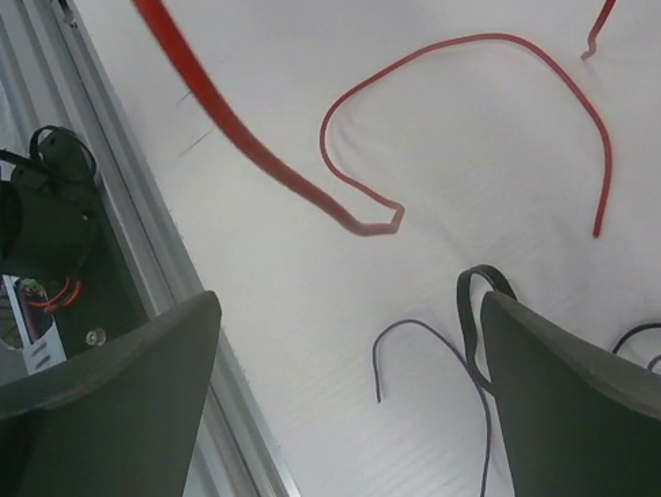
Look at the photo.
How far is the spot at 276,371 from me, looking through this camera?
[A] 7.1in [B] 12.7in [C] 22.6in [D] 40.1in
B
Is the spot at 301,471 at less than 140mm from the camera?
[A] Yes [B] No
B
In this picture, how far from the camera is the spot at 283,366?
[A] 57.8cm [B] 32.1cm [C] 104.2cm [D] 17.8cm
B
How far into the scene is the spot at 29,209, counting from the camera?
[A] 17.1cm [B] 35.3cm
B
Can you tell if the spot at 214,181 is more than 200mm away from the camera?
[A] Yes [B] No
A
